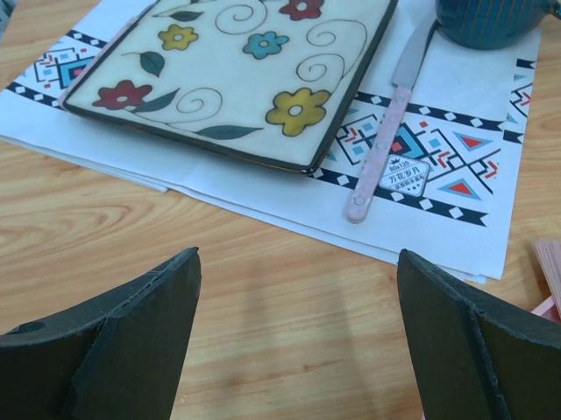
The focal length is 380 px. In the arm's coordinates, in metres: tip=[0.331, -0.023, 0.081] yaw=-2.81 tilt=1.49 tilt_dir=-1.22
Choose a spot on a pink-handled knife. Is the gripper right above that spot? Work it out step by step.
Pink-handled knife: pixel (379, 166)
Spot straight below the gripper: (316, 316)
Error right in the image ≈ 0.043 m
Error up in the image ≈ 0.092 m
Image right, in the arm's axes = (cos(yaw), sin(yaw)) = (cos(-2.81), sin(-2.81)) = (-0.946, -0.326)
Image up, in the arm's axes = (-sin(yaw), cos(yaw)) = (0.326, -0.946)
Move = error right · image right + error up · image up = 0.043 · (-0.946, -0.326) + 0.092 · (0.326, -0.946) = (-0.011, -0.101) m
Goal = tip + move = (0.331, -0.023) + (-0.011, -0.101) = (0.320, -0.124) m
Distance to move = √((-0.011)² + (-0.101)²) = 0.102 m
Lined up (within 0.02 m)? 0.102 ≥ 0.02, so no
